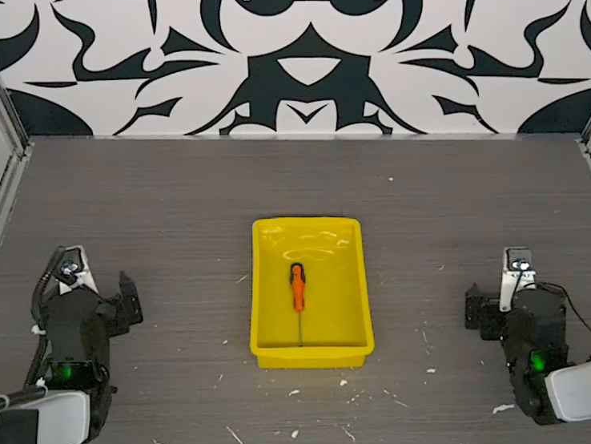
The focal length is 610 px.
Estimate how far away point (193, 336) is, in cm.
96.6
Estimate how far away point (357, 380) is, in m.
0.916
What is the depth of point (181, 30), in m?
1.094
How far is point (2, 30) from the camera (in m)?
1.076
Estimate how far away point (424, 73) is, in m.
1.170
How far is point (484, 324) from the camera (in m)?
0.887
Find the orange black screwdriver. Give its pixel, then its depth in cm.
(297, 273), 100.5 cm
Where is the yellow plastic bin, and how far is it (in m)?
(335, 333), 0.967 m
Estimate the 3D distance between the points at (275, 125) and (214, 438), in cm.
64.7
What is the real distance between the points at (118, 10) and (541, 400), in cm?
88.9
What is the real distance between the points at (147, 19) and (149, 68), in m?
0.107
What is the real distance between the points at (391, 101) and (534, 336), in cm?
60.7
